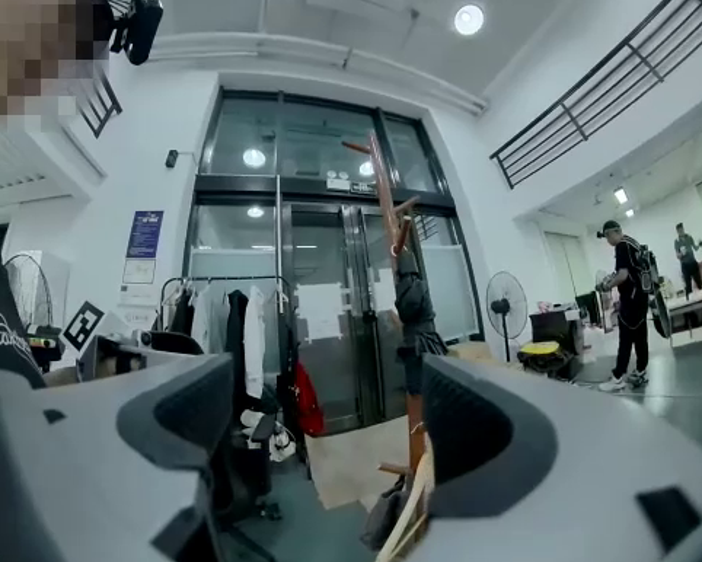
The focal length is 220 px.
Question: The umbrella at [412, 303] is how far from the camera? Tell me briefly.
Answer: 0.40 m from the camera.

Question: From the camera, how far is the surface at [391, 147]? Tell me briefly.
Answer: Estimated at 2.84 m.

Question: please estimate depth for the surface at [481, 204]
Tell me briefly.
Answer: It's 2.90 m away.

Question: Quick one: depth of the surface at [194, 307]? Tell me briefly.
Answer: I'd estimate 1.23 m.

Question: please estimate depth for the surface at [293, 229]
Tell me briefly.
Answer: Looks like 2.16 m.

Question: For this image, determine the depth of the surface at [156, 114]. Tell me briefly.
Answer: Estimated at 1.44 m.

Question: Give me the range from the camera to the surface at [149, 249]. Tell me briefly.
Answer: About 1.33 m.

